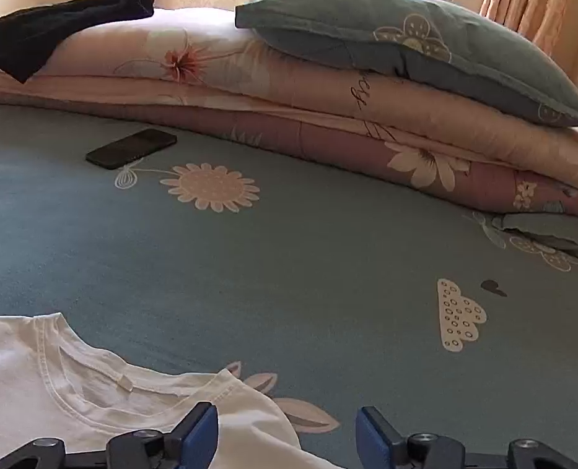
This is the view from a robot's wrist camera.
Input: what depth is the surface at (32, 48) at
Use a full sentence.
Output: The surface at (32, 48) sits 0.782 metres from the camera.
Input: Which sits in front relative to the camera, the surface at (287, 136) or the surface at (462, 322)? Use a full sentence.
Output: Of the surface at (287, 136) and the surface at (462, 322), the shallower in depth is the surface at (462, 322).
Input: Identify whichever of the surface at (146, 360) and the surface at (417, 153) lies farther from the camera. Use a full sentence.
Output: From the camera's viewpoint, the farther of the surface at (146, 360) and the surface at (417, 153) is the surface at (417, 153).
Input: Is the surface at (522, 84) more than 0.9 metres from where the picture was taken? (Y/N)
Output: N.
